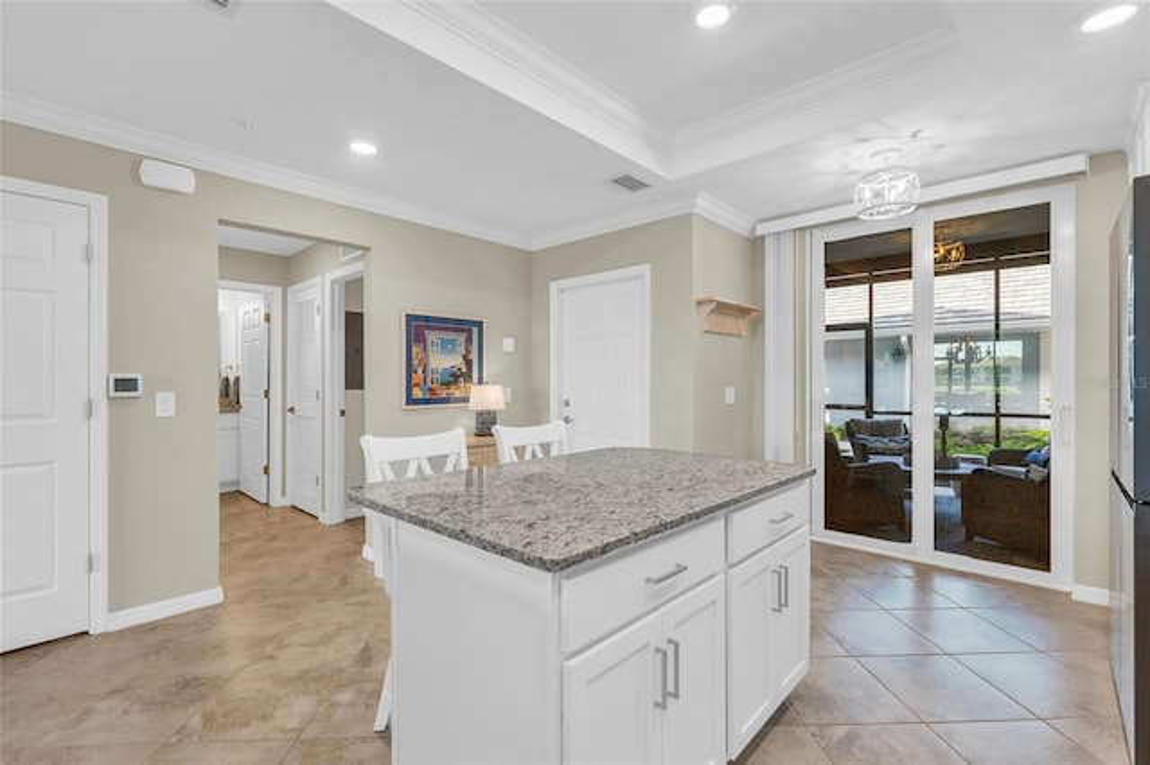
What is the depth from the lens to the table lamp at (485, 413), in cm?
393.6
